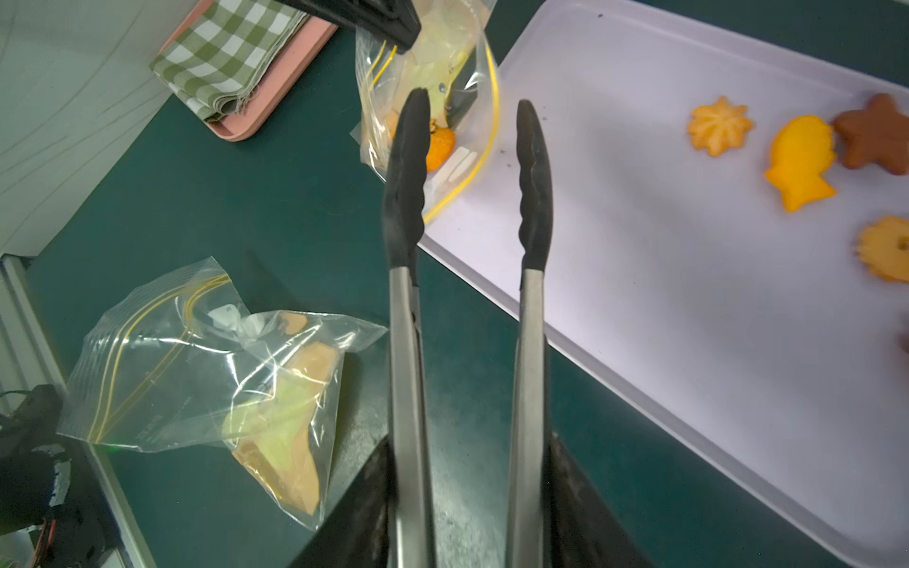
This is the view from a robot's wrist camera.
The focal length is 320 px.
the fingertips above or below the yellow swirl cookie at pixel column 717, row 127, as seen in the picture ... below
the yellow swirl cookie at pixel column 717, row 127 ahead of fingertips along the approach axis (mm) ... 203
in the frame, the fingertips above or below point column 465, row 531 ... above
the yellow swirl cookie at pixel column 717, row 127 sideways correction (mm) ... 188 right
